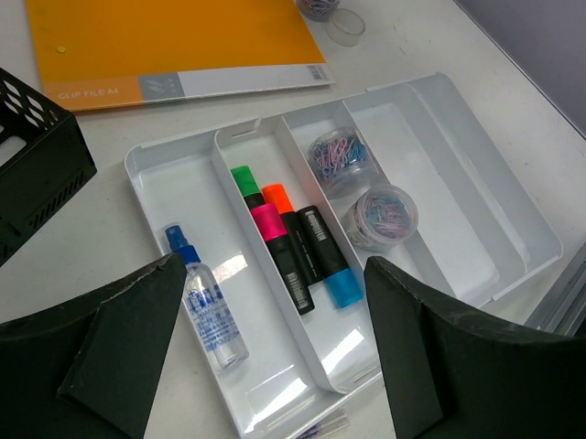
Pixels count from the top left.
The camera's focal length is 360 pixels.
The distance between the lens and the surface at (569,57) is 58.0 cm.
Measured point to point, the surface at (569,57) and the surface at (155,328) are 75.0 cm apart.
The Euclidean distance from the surface at (483,410) to the surface at (174,54) measures 43.0 cm.
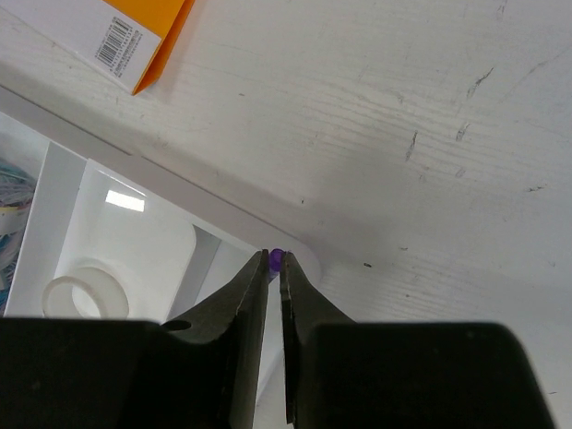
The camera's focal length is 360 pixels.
The distance between the lens and the surface at (170,189) is 19.3 cm.
Measured point to point, the surface at (95,32) and the surface at (339,45) are 13.7 cm apart.
The Euclidean distance from the surface at (170,189) to the surface at (351,133) measures 10.2 cm.
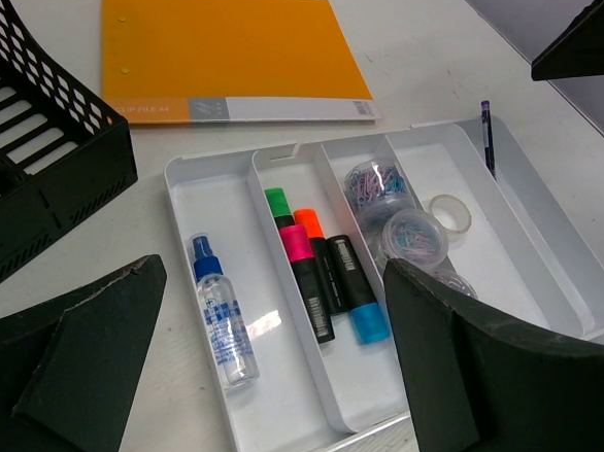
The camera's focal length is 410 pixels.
The distance between the lens and the surface at (521,432) is 6.7 cm.
Measured point to point, the surface at (270,290) and the surface at (506,407) are 30.9 cm apart.
The Euclidean distance from the surface at (159,274) to the surface at (92,146) measures 20.5 cm.
